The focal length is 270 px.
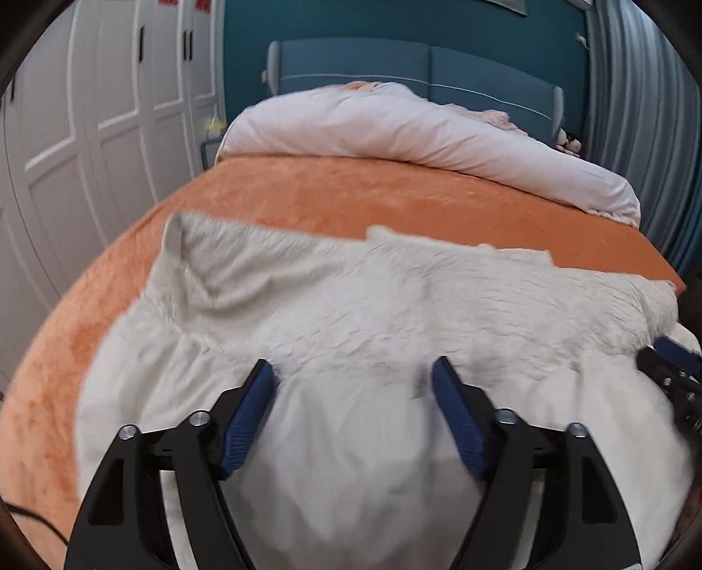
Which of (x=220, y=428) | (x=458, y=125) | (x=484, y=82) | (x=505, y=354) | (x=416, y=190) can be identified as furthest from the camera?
(x=484, y=82)

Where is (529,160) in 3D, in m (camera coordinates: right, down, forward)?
(0.528, -0.401, 0.611)

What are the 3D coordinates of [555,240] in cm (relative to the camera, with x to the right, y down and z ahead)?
(41.9, -11.1, 43.9)

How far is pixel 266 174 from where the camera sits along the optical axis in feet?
2.06

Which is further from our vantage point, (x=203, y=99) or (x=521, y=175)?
(x=203, y=99)

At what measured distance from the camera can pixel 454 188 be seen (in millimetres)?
594

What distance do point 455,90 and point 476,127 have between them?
919 millimetres

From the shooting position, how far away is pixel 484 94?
1.16 metres

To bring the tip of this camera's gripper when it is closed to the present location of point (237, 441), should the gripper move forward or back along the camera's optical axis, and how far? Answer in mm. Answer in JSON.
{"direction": "back", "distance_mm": 60}

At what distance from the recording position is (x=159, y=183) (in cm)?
109.4

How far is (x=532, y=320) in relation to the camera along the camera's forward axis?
0.16 meters

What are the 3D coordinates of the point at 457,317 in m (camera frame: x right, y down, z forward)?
(0.067, 0.015, 0.163)

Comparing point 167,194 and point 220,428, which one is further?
point 167,194

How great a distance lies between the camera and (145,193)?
100.0cm

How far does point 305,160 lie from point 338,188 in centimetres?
27.5

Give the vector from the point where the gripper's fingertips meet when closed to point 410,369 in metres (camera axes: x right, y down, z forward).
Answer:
(0.030, 0.004, 0.004)

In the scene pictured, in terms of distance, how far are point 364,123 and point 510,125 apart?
99.7 cm

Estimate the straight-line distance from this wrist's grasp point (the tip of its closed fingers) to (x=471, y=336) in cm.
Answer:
7.7

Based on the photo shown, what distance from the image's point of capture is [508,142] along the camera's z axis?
24.27 inches

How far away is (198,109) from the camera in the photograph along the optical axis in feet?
4.05

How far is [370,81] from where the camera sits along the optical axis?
1.21 m

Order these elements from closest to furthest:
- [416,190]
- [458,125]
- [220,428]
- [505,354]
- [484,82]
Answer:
[220,428] < [505,354] < [416,190] < [458,125] < [484,82]

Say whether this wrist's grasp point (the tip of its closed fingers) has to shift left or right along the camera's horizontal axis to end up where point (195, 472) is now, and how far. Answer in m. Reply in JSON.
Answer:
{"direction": "left", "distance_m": 0.038}

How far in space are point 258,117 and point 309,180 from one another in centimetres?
39.9

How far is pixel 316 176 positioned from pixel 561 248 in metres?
0.57

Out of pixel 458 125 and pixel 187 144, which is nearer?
pixel 458 125

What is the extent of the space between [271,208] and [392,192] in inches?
9.75
